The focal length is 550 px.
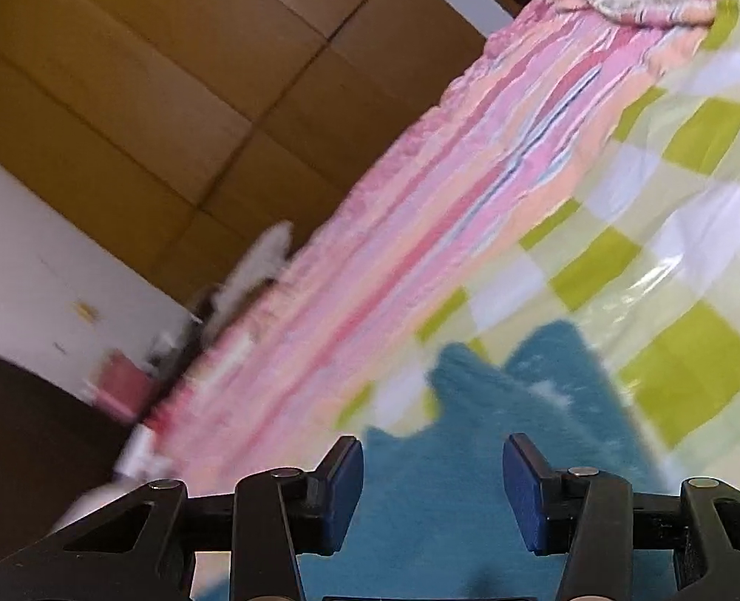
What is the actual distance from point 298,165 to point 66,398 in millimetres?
1235

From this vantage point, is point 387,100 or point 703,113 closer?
point 703,113

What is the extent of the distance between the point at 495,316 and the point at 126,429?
1393 mm

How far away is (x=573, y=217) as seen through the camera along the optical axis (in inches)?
14.53

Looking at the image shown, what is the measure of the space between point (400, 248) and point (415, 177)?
0.586ft

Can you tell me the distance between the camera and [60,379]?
1581mm

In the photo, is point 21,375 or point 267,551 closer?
point 267,551

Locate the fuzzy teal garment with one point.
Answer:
(505, 396)

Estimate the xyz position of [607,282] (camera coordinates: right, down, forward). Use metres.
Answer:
(0.130, -0.011, 0.285)

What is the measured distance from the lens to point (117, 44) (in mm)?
1862

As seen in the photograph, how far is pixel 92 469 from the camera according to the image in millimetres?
1257

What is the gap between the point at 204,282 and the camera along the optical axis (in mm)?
2333

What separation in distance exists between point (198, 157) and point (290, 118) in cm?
40.0

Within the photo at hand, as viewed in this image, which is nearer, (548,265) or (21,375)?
(548,265)

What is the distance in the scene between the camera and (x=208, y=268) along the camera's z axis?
2.304m

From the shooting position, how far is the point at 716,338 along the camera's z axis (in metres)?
0.199

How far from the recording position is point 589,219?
1.136ft

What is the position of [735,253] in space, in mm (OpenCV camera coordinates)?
(165, -22, 210)
